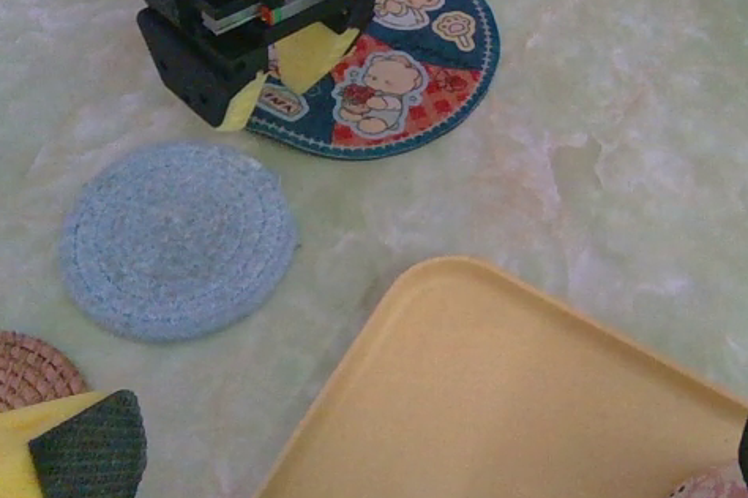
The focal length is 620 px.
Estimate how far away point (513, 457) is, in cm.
25.6
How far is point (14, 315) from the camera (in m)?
0.27
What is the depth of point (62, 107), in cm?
33.2
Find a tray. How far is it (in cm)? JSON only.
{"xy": [512, 399], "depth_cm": 26.8}
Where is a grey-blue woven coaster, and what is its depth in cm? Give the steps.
Location: (177, 238)
Opposite edges: (60, 242), (297, 242)
Apparent size = 297 - 60 = 237 px
True size: about 11.0 cm
Distance = focal length * true size / apparent size = 620 * 11.0 / 237 = 28.8 cm
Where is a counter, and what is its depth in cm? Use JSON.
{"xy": [685, 163], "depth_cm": 34.5}
